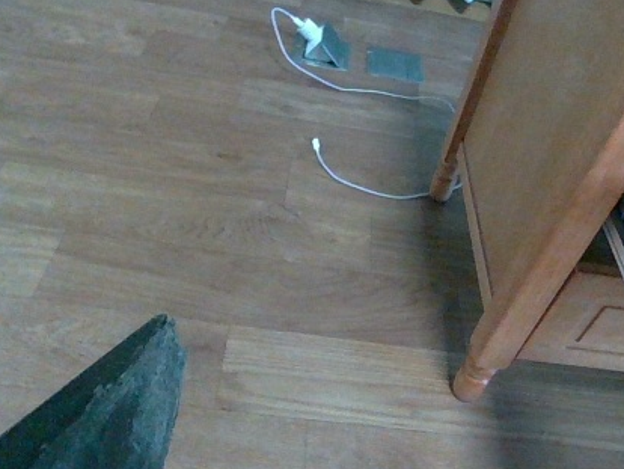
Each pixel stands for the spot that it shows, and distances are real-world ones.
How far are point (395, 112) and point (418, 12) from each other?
492 mm

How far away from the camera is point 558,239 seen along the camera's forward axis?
1.603 feet

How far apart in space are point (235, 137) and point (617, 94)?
711 millimetres

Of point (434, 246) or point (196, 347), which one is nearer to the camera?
point (196, 347)

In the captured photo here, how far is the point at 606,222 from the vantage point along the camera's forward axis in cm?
47.7

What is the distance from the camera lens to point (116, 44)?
3.816 feet

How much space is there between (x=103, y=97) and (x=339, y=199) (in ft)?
1.46

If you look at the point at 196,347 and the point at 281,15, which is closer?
the point at 196,347

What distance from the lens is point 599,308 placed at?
1.809 ft

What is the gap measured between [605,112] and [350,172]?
0.60 metres

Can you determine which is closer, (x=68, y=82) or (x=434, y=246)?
(x=434, y=246)

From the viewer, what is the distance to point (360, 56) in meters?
1.28

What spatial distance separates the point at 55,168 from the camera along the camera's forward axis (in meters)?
0.91

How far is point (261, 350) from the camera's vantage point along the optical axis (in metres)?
0.74

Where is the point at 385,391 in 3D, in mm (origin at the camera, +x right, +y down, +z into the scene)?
(88, 186, 716)

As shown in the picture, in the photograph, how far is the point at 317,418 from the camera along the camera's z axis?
0.68 metres

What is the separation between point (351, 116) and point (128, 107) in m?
0.39

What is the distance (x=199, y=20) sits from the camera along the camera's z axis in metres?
1.28

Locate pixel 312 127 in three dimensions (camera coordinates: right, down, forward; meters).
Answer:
(0.002, -0.191, 1.074)

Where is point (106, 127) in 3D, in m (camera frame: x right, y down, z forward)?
(-0.330, -0.173, 0.994)

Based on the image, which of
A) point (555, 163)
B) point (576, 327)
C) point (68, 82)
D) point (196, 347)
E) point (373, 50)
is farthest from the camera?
point (373, 50)

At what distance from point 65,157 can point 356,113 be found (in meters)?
0.50

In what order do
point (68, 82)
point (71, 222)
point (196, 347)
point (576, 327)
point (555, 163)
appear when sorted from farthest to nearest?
1. point (68, 82)
2. point (71, 222)
3. point (196, 347)
4. point (576, 327)
5. point (555, 163)
